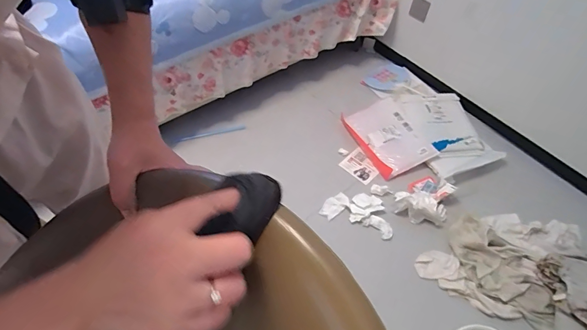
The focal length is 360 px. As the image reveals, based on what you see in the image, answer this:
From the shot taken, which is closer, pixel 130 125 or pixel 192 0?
pixel 130 125

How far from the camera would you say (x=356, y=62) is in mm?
1780

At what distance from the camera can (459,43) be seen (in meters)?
1.407

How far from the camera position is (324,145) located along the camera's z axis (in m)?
1.471

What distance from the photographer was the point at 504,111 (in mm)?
1458

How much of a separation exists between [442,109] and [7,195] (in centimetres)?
152.6

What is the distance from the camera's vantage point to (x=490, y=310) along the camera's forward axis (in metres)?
1.083

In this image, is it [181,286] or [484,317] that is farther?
[484,317]

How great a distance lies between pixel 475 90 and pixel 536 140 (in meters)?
0.307

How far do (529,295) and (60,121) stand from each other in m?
1.300

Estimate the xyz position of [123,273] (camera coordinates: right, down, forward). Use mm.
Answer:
(-109, 70, 230)

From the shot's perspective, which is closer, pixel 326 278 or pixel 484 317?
pixel 326 278

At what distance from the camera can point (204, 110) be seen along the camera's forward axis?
4.968 ft

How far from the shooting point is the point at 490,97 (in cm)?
147.1

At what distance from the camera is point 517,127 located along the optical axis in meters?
1.458

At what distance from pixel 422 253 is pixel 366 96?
74.4cm

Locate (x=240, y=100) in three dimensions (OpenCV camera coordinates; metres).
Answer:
(-0.238, -0.293, 1.615)

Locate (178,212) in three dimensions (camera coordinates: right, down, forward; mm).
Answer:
(-76, 32, 236)

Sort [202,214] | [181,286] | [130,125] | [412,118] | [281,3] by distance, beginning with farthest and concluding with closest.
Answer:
1. [412,118]
2. [281,3]
3. [130,125]
4. [202,214]
5. [181,286]

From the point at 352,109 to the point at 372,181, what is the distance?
0.357m

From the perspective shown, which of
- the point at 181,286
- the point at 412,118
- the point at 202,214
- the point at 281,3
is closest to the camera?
the point at 181,286

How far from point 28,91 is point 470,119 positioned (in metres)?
1.608

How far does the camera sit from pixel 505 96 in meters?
1.407
